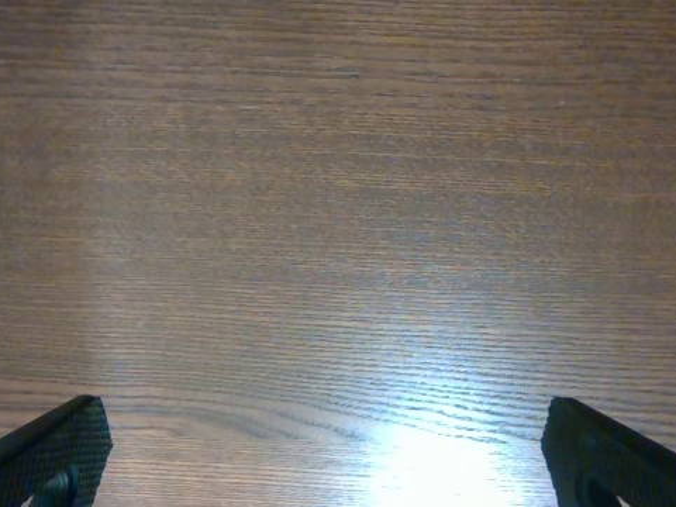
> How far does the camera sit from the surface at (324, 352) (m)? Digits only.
0.237
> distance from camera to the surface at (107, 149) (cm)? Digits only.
21.2
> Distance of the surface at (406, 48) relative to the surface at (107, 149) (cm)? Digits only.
14.7
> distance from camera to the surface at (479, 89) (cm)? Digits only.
21.2
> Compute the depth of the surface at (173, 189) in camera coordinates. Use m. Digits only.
0.217
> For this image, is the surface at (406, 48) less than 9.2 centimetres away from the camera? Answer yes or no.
No
